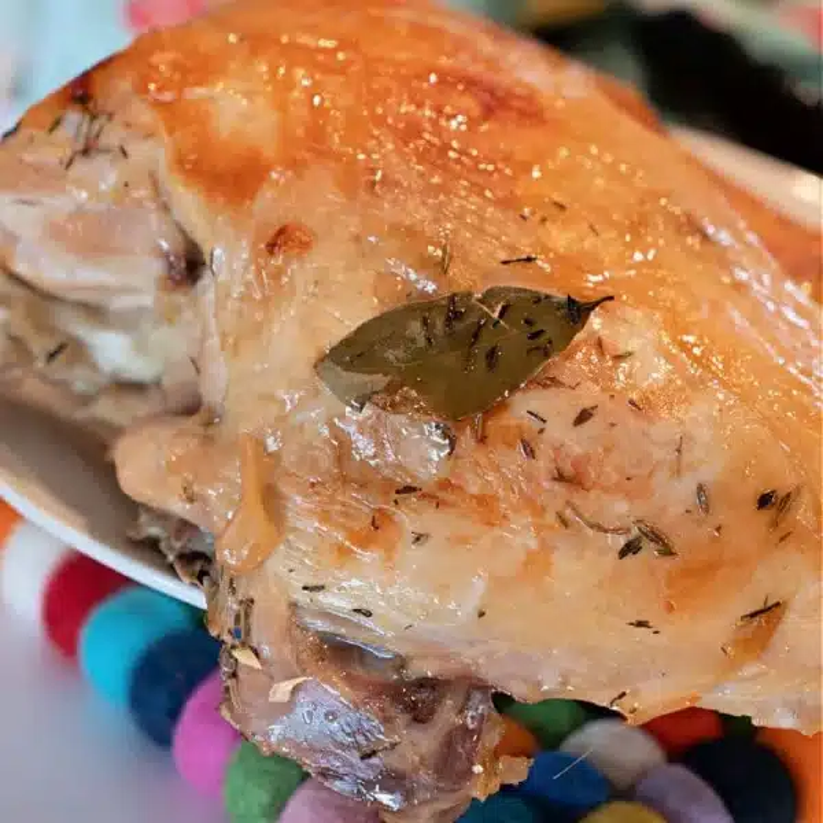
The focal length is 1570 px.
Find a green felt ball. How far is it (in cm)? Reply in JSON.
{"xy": [549, 719], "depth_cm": 32.4}
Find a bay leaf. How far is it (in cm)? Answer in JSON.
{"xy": [456, 349], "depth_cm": 27.1}
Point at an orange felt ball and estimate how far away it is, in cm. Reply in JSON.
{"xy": [685, 729], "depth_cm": 32.5}
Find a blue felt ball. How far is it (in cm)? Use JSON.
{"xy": [126, 637], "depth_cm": 33.3}
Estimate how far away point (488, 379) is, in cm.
27.0
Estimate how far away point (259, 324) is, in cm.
28.3
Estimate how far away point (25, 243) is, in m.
0.316
